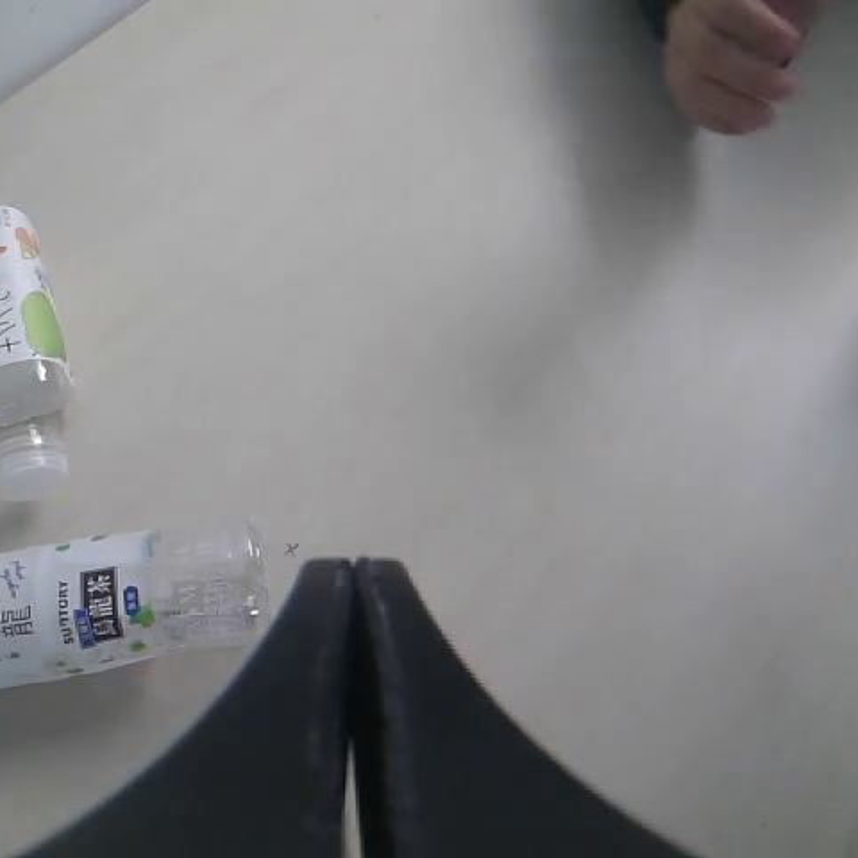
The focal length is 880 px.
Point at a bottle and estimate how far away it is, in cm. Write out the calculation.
Location: (99, 603)
Edge pixels: (30, 549), (52, 680)
Size in the image = sqrt((52 - 30)^2 + (680 - 549)^2) = 133 px
Actual size: about 6.1 cm
Depth = focal length * actual size / size in the image = 880 * 6.1 / 133 = 40.4 cm
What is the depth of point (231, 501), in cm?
49.7
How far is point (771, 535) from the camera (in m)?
0.49
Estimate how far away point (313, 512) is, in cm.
49.5
